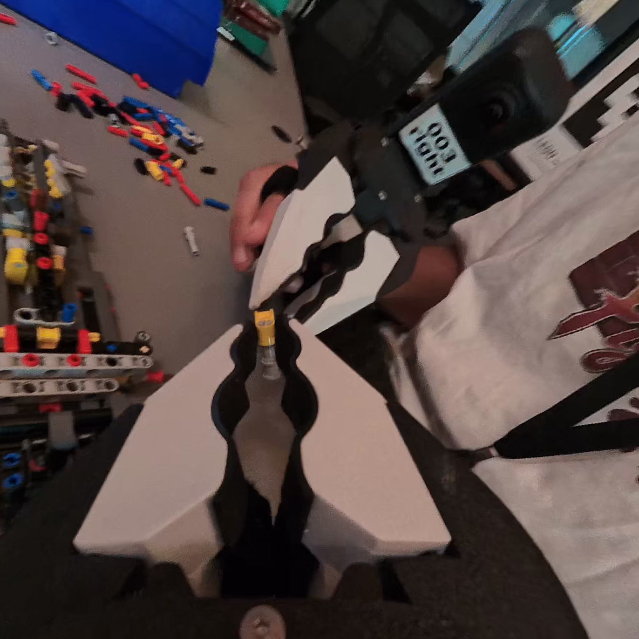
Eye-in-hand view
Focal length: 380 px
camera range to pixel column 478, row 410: 11.6 inches
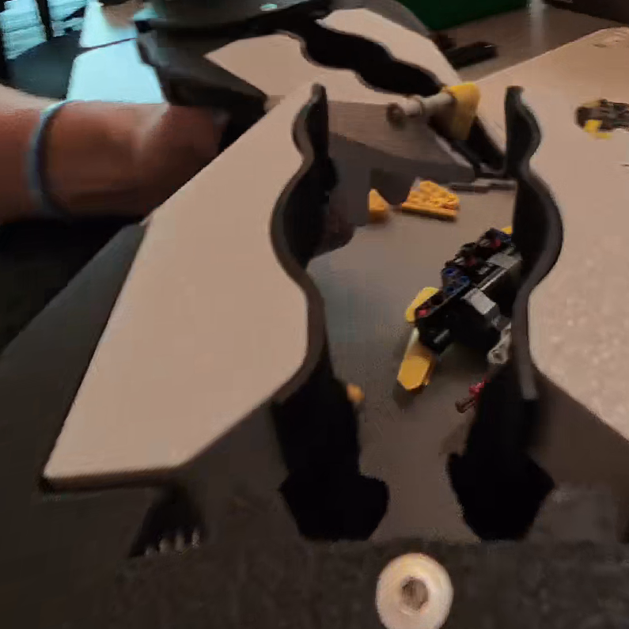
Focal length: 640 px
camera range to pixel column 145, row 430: 2.9 inches
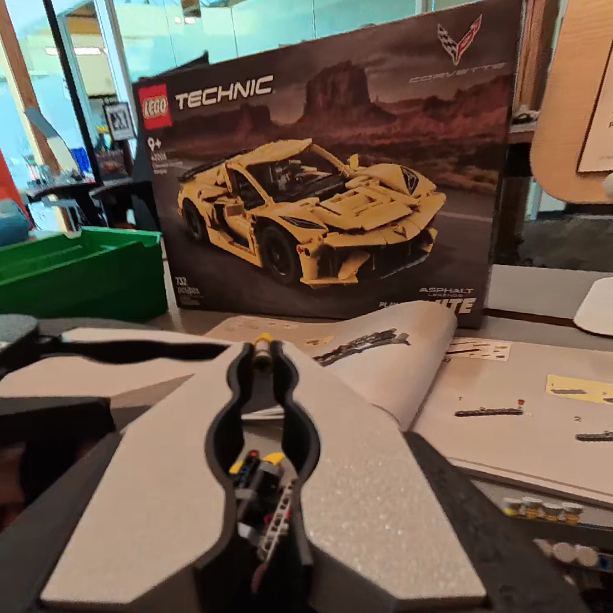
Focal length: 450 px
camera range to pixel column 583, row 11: 17.1 inches
